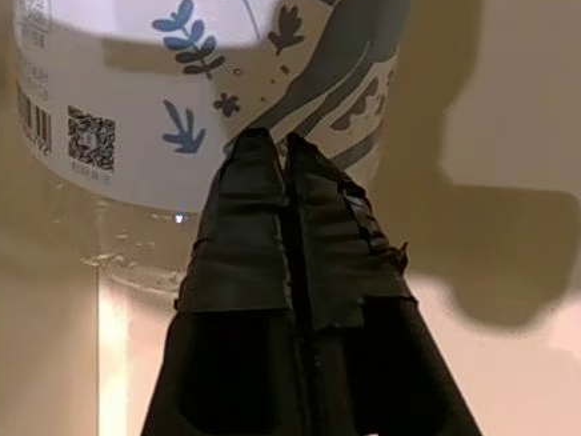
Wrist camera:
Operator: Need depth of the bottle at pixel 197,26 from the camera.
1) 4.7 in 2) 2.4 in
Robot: 1
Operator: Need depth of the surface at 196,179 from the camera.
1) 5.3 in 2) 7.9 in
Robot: 1
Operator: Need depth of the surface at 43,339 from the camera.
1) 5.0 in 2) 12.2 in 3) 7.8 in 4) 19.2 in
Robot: 3
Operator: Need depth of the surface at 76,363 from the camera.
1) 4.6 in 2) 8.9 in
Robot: 2
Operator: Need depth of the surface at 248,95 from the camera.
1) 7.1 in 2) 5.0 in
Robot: 2
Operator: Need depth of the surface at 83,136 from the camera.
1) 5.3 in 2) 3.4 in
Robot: 1
